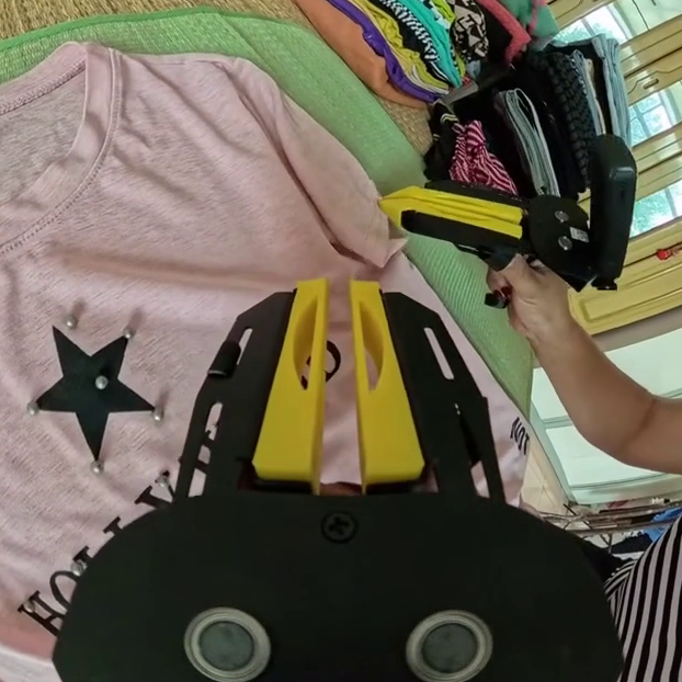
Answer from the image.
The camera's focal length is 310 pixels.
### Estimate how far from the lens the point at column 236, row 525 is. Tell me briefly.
Depth: 2.0 in.

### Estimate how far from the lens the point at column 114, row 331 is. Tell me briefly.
Depth: 5.0 in.

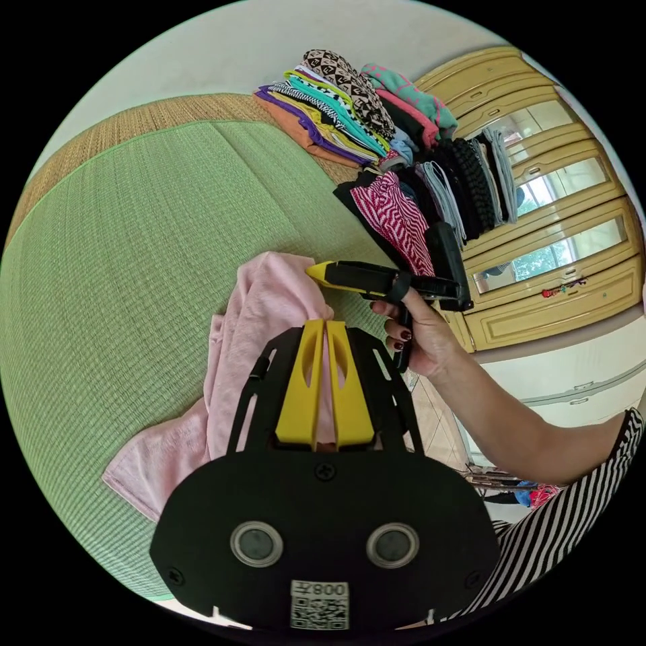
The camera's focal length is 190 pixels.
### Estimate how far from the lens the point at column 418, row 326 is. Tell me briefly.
Depth: 7.1 in.

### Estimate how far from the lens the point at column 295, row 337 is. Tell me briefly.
Depth: 4.2 in.

